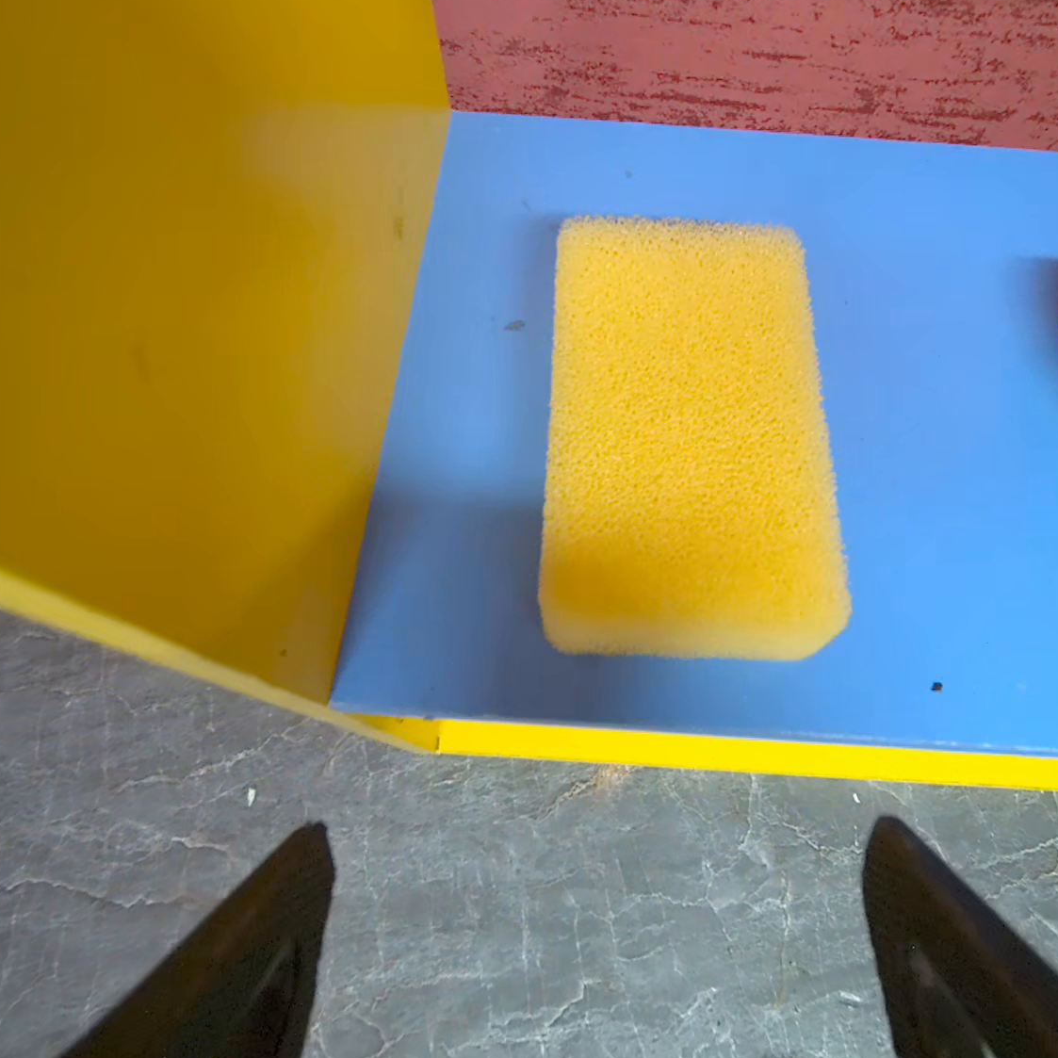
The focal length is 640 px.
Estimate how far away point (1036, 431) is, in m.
0.189
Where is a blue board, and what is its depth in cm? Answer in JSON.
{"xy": [1009, 571], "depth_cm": 17.2}
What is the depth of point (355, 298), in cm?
15.6
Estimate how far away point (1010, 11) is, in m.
0.352
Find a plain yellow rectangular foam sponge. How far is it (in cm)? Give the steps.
Location: (689, 519)
Edge pixels: (549, 434), (828, 443)
Apparent span = √((828 − 549)² + (443 − 434)²) = 279 px
True span ≈ 6.8 cm
Depth = focal length × true span / apparent span = 640 × 6.8 / 279 = 15.6 cm
